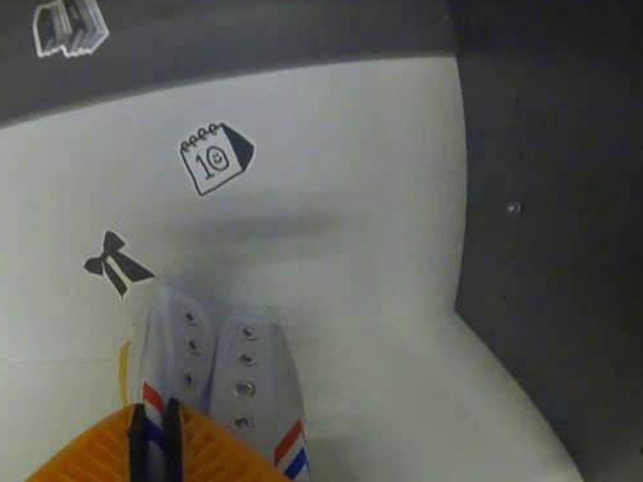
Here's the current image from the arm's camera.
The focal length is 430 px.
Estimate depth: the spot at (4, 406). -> 20 centimeters
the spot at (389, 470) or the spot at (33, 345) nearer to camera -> the spot at (389, 470)
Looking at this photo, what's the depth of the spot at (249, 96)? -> 21 centimeters
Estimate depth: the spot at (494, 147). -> 23 centimeters
